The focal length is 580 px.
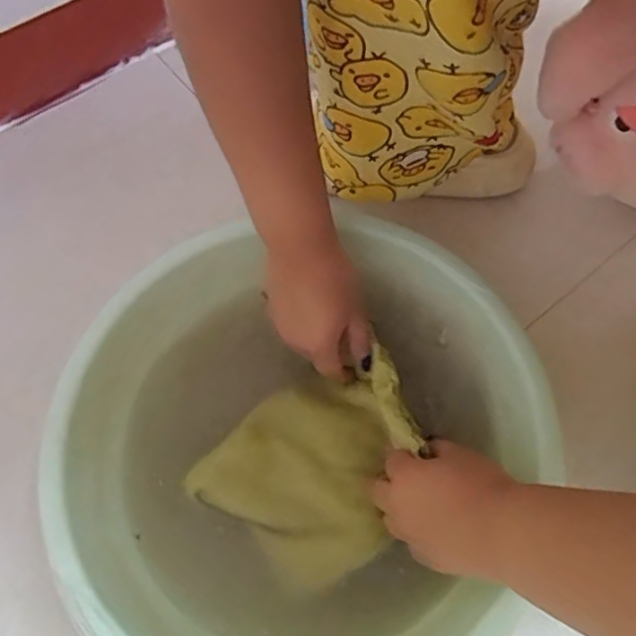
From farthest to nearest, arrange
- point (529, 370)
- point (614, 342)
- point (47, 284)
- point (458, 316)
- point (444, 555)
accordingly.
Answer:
point (47, 284)
point (614, 342)
point (458, 316)
point (529, 370)
point (444, 555)

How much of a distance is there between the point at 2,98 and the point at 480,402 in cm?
58.6

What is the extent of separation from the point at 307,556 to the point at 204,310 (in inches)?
8.36

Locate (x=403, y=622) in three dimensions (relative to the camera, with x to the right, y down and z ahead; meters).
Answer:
(0.057, 0.201, 0.392)

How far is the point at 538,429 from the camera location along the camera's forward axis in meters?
0.39

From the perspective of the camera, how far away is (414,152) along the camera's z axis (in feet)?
1.57

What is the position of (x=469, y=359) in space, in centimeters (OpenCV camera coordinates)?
(11.8, 3.2, 44.9)

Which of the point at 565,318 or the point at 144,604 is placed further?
the point at 565,318

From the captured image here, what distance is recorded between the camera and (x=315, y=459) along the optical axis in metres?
0.46

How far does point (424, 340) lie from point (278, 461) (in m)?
0.15

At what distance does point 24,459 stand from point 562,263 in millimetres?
527

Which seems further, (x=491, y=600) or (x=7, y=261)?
(x=7, y=261)

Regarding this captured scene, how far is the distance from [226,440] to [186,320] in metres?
0.11

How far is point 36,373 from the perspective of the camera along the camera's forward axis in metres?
0.54

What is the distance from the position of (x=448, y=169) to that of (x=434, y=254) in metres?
0.11

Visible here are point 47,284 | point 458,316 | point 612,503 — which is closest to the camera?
point 612,503

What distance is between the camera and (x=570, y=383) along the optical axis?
1.699 feet

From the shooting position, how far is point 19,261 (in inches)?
23.60

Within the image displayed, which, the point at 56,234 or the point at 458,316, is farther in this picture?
the point at 56,234

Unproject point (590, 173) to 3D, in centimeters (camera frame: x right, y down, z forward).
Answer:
(21.4, -11.3, 44.1)

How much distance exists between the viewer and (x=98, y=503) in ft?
1.41

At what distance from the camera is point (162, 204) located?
613 millimetres

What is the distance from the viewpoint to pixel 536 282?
21.81 inches
